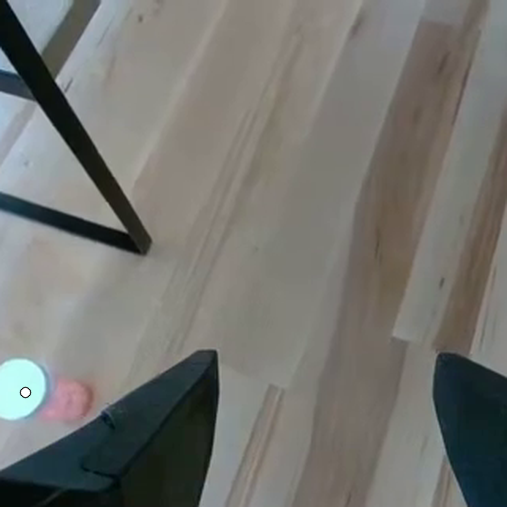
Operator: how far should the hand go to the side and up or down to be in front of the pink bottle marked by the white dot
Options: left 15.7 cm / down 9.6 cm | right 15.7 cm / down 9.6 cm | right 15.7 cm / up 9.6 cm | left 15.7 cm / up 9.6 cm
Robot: left 15.7 cm / down 9.6 cm
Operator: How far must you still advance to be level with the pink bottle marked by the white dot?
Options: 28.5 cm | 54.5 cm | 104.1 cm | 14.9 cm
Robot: 14.9 cm
